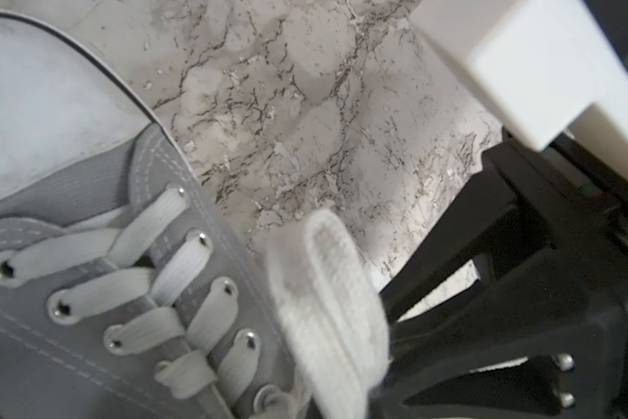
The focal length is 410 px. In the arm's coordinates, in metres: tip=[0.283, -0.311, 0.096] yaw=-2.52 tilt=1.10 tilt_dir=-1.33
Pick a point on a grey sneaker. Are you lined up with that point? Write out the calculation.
Grey sneaker: at (53, 285)
Spot straight below the gripper: (281, 409)
Error right in the image ~ -0.062 m
Error up in the image ~ 0.027 m
Image right, in the arm's axes = (cos(yaw), sin(yaw)) = (cos(-2.52), sin(-2.52)) = (-0.813, -0.582)
Image up, in the arm's axes = (-sin(yaw), cos(yaw)) = (0.582, -0.813)
Move = error right * image right + error up * image up = -0.062 * (-0.813, -0.582) + 0.027 * (0.582, -0.813) = (0.066, 0.014) m
Goal = tip + move = (0.283, -0.311) + (0.066, 0.014) = (0.349, -0.297) m
Distance to move = sqrt(0.066**2 + 0.014**2) = 0.067 m
Lined up (within 0.02 m)? 0.067 >= 0.02, so no
